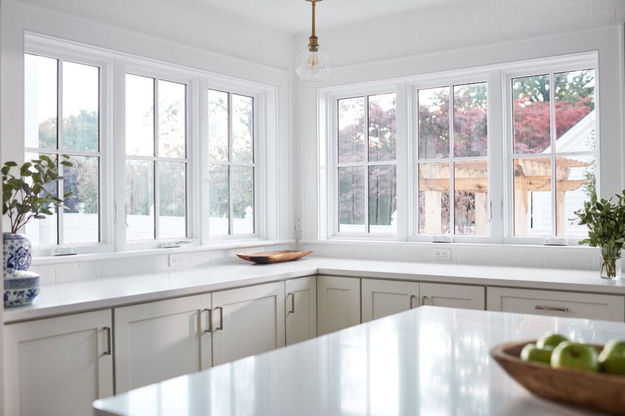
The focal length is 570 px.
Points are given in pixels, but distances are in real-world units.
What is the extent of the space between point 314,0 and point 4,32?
1568 millimetres

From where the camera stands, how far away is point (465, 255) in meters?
3.98

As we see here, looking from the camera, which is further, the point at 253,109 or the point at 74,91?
the point at 253,109

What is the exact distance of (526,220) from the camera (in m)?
3.90

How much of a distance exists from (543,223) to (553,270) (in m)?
0.42

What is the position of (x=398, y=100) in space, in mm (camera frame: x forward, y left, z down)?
(4340, -652, -809)

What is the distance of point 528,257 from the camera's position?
3.76 metres

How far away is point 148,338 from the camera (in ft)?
9.05

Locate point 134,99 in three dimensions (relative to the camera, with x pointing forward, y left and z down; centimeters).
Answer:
(368, 114, -69)

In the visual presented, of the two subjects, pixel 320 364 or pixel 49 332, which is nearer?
pixel 320 364

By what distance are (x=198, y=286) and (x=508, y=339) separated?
176cm

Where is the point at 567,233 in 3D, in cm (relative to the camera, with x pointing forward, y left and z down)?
(376, -167, 17)

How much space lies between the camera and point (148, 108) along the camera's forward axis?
3758 mm

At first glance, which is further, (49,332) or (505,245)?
(505,245)

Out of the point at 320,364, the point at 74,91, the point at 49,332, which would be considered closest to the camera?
the point at 320,364

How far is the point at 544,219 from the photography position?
3.83m

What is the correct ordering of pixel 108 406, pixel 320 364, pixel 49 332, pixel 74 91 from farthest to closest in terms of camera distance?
pixel 74 91 → pixel 49 332 → pixel 320 364 → pixel 108 406

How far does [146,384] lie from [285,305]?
1056mm

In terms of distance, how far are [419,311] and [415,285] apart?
4.37 ft

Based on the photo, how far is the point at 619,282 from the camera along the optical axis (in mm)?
2973

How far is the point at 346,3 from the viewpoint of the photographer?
13.1 feet

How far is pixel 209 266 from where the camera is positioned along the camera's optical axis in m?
3.92

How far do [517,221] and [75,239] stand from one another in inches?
112
